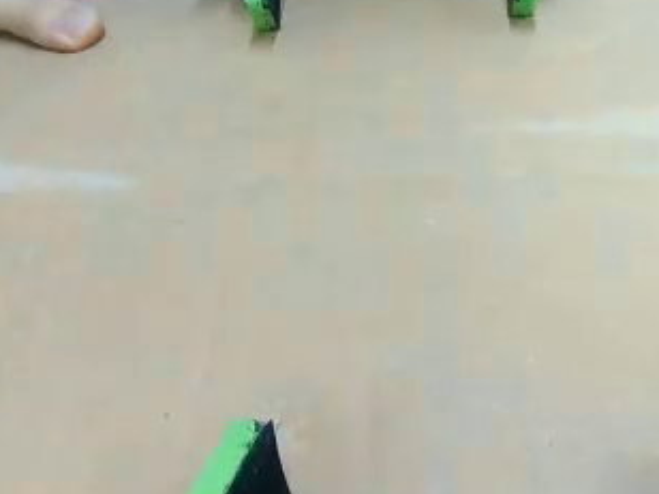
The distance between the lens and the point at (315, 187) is 21 centimeters.
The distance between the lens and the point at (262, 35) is 27 centimeters.
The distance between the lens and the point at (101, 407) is 17 centimeters.
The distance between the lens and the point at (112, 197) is 22 centimeters.
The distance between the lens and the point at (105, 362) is 18 centimeters.
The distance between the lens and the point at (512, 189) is 20 centimeters.
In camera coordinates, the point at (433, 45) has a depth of 25 centimeters.
